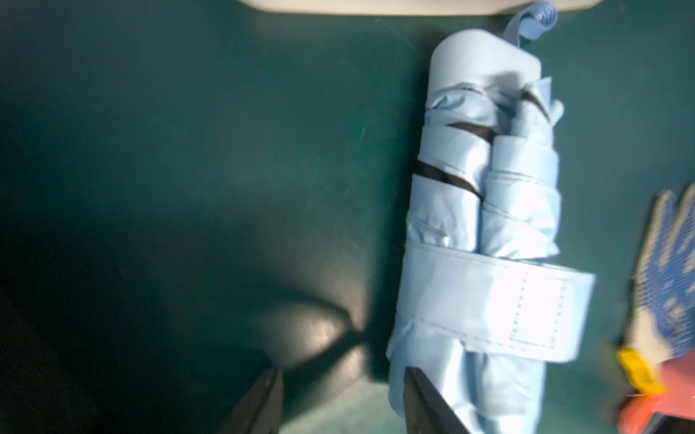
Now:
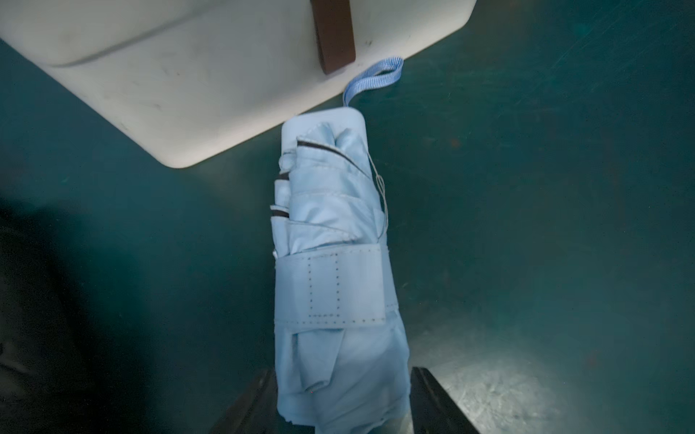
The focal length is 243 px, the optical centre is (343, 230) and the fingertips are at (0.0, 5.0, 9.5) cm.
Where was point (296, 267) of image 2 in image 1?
[500, 276]
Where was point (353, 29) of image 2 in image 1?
out of view
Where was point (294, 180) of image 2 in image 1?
[510, 152]
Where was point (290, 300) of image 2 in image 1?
[478, 311]
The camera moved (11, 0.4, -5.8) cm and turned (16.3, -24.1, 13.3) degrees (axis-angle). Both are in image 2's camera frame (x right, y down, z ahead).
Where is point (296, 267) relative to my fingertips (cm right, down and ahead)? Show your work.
Match in image 1: (500, 276)
Lens distortion: small
Without the rotation = (500, 276) rotated by (-16.3, 24.1, -13.3) degrees = (779, 322)
Disparity in x = 779 - 296 = 483 px
Pixels from centre = 779 - 343 = 436 px
Depth = (focal length * move right - pixels from centre * move ahead) / disparity = (243 * 11 - 436 * (-5.8)) / 483 = (2673 - (-2528.8)) / 483 = 5201.8 / 483 = 10.8 cm
Right of the camera = (x - centre x) * depth / focal length = (296 - 343) * 10.8 / 243 = -2.1 cm
Down from the camera = (y - centre y) * depth / focal length = (267 - 230) * 10.8 / 243 = 1.6 cm
From the fingertips = (right, down, depth) - fingertips = (-2.1, 1.6, 10.8) - (0.0, 5.0, 9.5) = (-2.1, -3.4, 1.3) cm
Is that point where the fingertips would close? no
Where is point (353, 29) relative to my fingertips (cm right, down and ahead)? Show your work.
Match in image 1: out of view, so can't triangulate
Depth by eye ~ 13.9 cm
Right of the camera ~ 0.6 cm
Down from the camera ~ -10.8 cm
From the fingertips = (right, down, depth) - fingertips = (0.6, -10.8, 13.9) - (0.0, 5.0, 9.5) = (0.6, -15.8, 4.4) cm
Is that point where the fingertips would close? no
